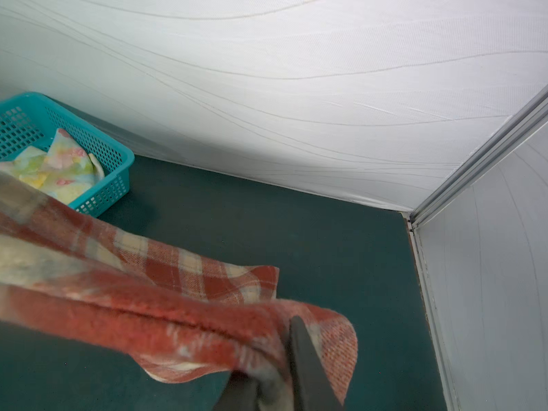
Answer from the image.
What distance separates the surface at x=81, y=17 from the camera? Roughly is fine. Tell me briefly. The depth is 0.41 m.
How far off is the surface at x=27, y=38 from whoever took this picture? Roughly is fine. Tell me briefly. Depth: 0.45 m.
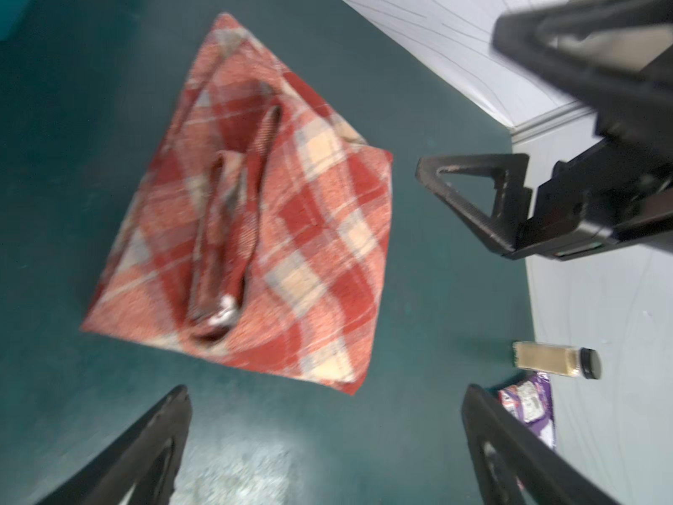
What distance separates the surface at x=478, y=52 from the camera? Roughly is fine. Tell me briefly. The depth is 0.47 m.
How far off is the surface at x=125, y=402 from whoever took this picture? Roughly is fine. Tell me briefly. Depth: 0.19 m.
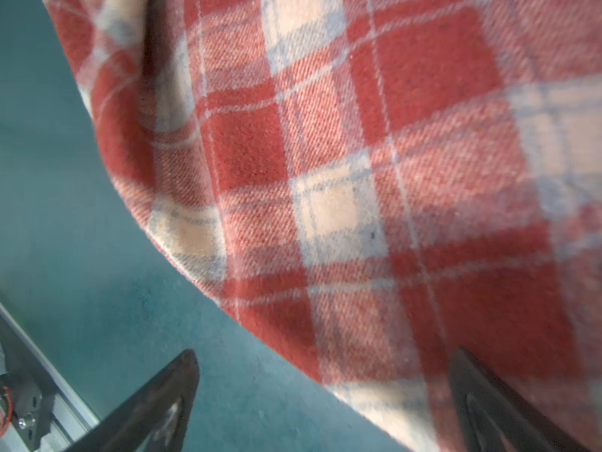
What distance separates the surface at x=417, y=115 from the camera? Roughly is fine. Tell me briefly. The depth is 0.09 m.
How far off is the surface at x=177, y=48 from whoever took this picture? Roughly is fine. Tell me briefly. Depth: 0.15 m.
